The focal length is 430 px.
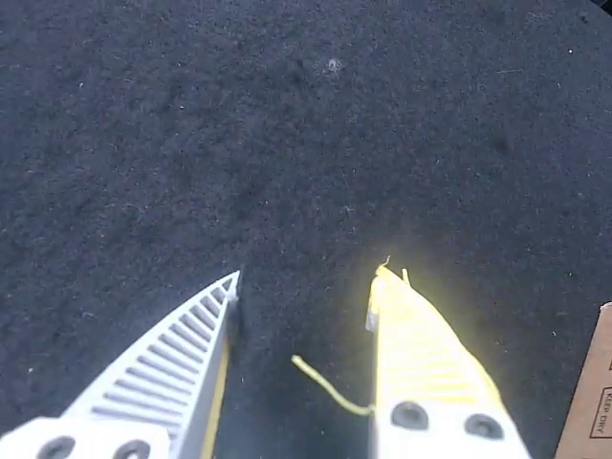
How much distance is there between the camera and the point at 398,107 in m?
0.235

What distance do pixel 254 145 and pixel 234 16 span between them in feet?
0.270

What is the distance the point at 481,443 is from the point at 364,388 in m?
0.103

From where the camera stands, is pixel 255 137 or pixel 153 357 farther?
pixel 255 137

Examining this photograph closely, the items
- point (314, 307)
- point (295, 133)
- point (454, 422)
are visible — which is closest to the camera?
point (454, 422)

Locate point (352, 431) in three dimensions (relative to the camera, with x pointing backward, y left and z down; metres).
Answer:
(-0.163, -0.021, 0.077)

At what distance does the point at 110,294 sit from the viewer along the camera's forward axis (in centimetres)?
16.4

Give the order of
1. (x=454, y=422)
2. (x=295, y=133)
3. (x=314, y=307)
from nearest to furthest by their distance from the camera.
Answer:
(x=454, y=422) < (x=314, y=307) < (x=295, y=133)

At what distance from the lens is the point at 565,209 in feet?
0.761

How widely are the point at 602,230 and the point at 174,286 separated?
221mm

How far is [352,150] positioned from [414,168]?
0.033 metres

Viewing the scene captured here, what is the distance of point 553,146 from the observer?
250 mm

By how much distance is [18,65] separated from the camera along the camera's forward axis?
7.68 inches

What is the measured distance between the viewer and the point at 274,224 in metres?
0.190

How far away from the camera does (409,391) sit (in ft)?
0.283

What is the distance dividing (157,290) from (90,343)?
2.9cm

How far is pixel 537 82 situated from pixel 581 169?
2.45 inches

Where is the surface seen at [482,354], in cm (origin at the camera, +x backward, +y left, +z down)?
(-18.8, -8.1, 5.6)

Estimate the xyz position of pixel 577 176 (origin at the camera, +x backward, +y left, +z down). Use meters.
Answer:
(-0.244, -0.158, -0.027)

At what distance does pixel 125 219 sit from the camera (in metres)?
0.177

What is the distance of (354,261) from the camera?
192 mm

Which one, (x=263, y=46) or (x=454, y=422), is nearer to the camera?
(x=454, y=422)

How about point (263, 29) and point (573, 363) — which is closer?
point (573, 363)
